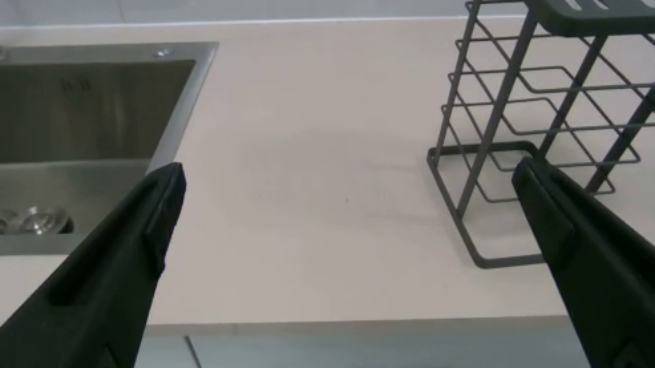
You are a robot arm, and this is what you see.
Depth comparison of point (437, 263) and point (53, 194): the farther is point (53, 194).
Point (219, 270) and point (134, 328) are 26.4 cm apart.
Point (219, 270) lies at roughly 34.7 cm from the camera.
